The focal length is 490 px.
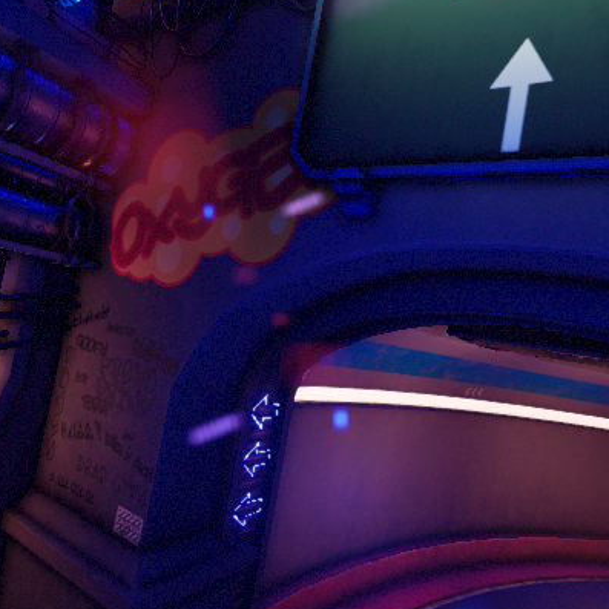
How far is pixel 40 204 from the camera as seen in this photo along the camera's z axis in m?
11.9

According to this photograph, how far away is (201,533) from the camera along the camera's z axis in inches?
498

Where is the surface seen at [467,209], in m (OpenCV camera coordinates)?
(2.66, -1.58, 8.41)

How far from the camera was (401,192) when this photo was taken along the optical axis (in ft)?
29.6

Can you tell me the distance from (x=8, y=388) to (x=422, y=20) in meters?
12.4

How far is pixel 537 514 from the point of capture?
2957cm

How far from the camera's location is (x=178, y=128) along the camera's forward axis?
1227cm

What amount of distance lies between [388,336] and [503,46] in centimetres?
1044

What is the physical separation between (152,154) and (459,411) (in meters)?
20.1

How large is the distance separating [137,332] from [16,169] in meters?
5.09

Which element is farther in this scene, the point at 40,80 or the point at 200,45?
the point at 200,45

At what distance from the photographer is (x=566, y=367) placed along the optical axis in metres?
25.7

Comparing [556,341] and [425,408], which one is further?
[425,408]

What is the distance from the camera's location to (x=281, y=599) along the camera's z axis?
649 inches

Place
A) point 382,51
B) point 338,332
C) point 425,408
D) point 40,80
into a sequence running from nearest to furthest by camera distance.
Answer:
point 382,51 → point 40,80 → point 338,332 → point 425,408

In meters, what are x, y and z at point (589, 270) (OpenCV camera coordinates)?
(4.70, -0.57, 8.60)

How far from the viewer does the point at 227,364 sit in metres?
12.3

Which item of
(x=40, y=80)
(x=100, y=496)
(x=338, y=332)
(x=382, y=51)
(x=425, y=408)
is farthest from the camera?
(x=425, y=408)

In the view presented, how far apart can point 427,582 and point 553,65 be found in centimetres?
2249

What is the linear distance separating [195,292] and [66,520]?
682 centimetres

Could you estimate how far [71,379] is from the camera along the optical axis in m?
13.0

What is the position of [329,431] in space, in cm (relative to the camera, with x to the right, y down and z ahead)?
(84, 482, 1877)

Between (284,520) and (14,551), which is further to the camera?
(284,520)
